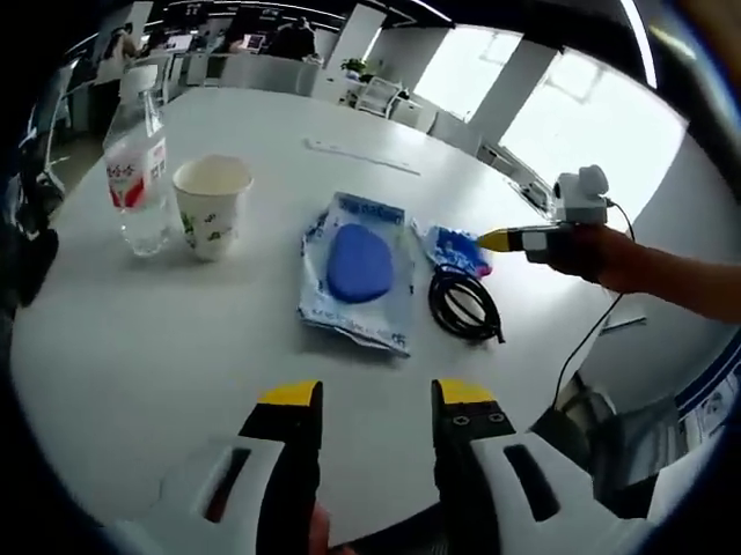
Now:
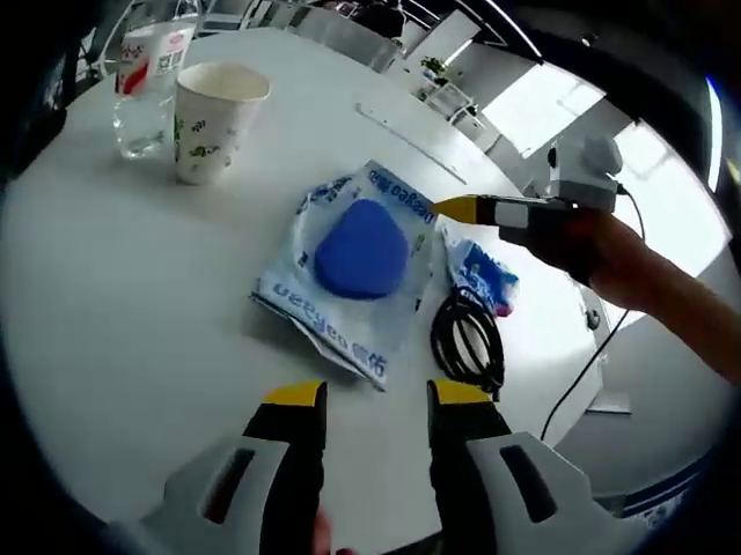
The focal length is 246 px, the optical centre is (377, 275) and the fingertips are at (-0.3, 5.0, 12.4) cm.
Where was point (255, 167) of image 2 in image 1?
[254, 229]
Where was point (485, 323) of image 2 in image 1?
[472, 286]
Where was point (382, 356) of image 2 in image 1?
[400, 333]
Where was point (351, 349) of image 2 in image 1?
[377, 335]
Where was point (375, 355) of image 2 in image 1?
[395, 334]
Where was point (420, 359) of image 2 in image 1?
[427, 327]
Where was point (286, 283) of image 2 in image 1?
[317, 307]
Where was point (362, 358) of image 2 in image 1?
[387, 338]
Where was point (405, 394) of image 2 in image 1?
[426, 355]
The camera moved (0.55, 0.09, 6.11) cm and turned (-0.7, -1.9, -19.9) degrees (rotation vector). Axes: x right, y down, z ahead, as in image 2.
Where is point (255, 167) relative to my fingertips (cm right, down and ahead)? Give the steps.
Match in image 1: (254, 229)
Lens distortion: too large to triangulate
Depth by eye ≈ 17.8 cm
Right of the camera ≈ -10.6 cm
Down from the camera ≈ -9.4 cm
Offset = (right, down, depth) - fingertips = (-10.6, -9.4, 17.8) - (-0.3, 5.0, 12.4) = (-10.3, -14.4, 5.4) cm
Between the fingers? no
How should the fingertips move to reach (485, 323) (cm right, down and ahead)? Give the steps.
Match in image 1: (472, 286)
Lens distortion: too large to triangulate
Depth by eye ≈ 25.7 cm
Right of the camera ≈ 12.3 cm
Down from the camera ≈ 5.4 cm
Offset = (right, down, depth) - fingertips = (12.3, 5.4, 25.7) - (-0.3, 5.0, 12.4) = (12.6, 0.4, 13.3) cm
Between the fingers? no
